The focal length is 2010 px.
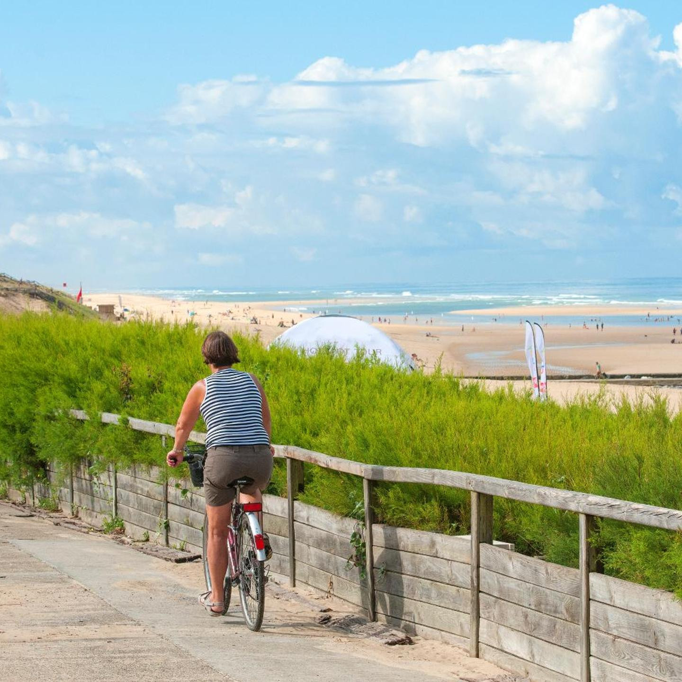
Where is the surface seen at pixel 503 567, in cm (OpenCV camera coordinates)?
(96, 134, 1186)

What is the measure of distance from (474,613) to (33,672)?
312 centimetres

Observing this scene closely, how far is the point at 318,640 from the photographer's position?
1287 cm

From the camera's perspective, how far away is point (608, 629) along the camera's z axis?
10.4m

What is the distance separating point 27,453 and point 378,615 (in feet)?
39.1

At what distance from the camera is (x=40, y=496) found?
25.5 m

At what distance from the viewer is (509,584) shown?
11.8m

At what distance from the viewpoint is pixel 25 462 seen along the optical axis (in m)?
25.2

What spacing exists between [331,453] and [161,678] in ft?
17.1

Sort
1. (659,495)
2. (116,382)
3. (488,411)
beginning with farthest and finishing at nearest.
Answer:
(116,382) > (488,411) > (659,495)

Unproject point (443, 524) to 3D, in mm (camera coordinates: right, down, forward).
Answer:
(682, 1221, 13367)

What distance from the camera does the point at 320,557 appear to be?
15164 millimetres

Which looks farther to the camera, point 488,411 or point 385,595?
point 488,411

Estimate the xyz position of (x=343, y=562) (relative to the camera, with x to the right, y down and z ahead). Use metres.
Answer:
(0.02, 1.62, 14.63)

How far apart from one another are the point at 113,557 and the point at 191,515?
88 cm

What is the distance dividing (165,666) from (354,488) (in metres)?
3.88

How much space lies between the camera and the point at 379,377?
802 inches

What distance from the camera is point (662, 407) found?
1587cm

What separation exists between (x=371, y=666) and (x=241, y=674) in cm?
115

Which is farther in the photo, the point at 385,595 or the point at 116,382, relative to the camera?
the point at 116,382

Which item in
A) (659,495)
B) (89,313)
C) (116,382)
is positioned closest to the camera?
(659,495)

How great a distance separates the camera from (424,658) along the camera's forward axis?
12.3 meters

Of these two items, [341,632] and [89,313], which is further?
[89,313]
